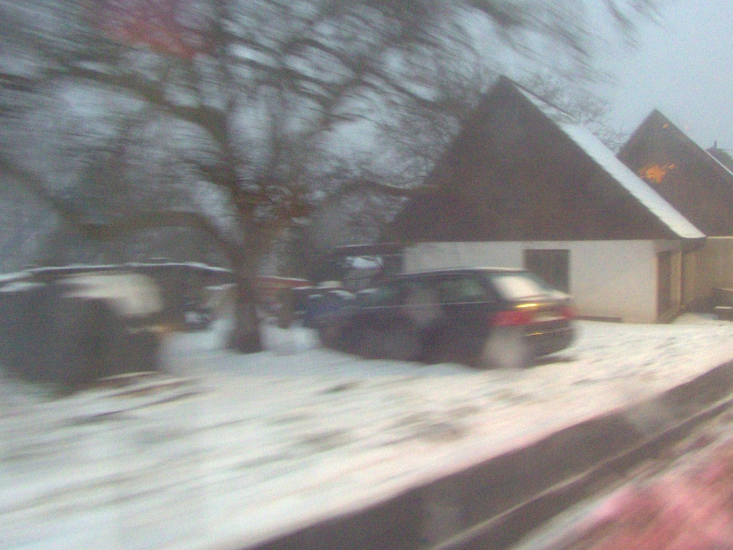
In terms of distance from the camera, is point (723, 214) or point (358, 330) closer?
point (358, 330)

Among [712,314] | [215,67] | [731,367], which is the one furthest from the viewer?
[712,314]

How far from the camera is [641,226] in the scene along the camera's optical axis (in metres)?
15.4

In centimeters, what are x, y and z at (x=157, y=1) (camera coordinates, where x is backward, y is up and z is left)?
(-110, 54, 43)

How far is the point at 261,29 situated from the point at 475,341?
19.8ft

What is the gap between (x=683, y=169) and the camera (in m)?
20.0

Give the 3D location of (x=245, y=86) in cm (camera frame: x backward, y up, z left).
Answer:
(-121, 41, 27)

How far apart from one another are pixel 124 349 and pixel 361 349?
359 centimetres

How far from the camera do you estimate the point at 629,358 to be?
7510 millimetres

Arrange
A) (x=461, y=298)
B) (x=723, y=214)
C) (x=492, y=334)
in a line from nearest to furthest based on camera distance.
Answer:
(x=492, y=334)
(x=461, y=298)
(x=723, y=214)

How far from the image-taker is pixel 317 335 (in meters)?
9.67

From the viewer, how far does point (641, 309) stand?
1557 centimetres

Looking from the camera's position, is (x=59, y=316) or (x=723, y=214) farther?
(x=723, y=214)

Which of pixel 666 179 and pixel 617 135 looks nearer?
pixel 666 179

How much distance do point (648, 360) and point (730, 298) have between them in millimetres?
12777

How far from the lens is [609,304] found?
1604 cm

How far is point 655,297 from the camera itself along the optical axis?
50.3ft

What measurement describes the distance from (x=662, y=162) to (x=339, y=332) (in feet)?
55.0

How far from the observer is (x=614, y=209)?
51.8ft

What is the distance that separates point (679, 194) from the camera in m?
20.1

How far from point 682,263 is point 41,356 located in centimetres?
2015

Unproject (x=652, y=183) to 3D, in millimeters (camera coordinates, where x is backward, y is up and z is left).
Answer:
(-19136, 3063, -10002)

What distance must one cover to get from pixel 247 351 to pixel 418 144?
4.41m
